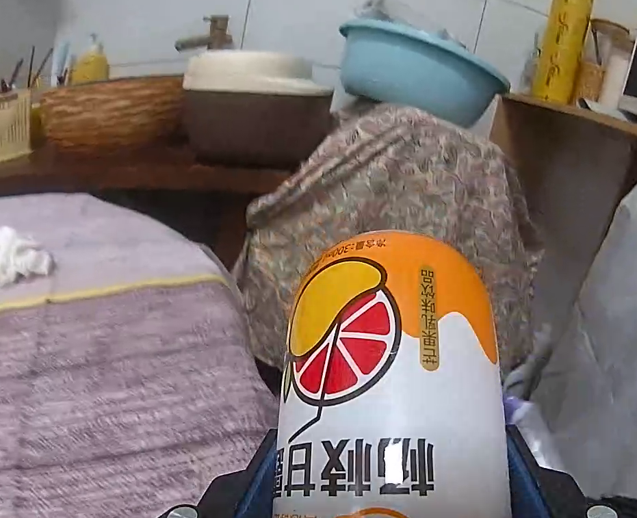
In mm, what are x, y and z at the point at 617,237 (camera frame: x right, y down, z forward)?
(413, -46, 483)

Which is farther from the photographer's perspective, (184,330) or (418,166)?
(418,166)

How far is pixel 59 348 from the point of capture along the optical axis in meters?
0.240

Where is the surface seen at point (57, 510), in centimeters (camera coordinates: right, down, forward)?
(-12.8, 10.5, 14.0)

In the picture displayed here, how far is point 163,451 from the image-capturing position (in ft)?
0.599

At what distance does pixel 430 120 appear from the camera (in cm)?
63.7

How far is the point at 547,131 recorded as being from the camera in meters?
1.020

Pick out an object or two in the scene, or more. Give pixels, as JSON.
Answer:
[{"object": "purple-clothed table", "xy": [16, 415]}]

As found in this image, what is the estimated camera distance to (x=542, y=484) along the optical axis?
70 millimetres

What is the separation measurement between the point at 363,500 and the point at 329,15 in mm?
1107

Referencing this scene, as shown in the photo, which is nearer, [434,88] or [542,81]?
[434,88]

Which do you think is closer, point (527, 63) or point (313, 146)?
point (313, 146)

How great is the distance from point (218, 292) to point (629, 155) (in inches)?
33.64

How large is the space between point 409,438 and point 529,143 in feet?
3.870

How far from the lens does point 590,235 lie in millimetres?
839

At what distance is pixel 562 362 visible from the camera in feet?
1.839

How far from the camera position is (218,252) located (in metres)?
0.752

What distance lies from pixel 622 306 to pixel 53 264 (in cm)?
65.1
